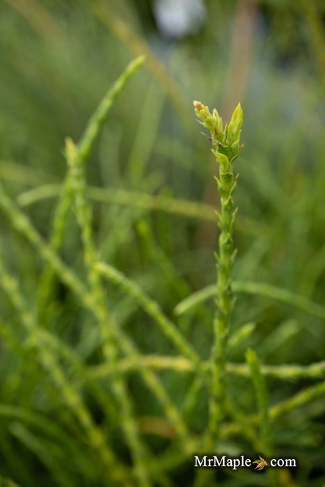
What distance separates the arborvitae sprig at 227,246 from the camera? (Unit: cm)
Along the camera's viewing axis, the arborvitae sprig at 227,246 is 18.8 centimetres out.
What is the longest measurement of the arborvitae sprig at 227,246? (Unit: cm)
The estimate for the length of the arborvitae sprig at 227,246 is 8.5 centimetres.
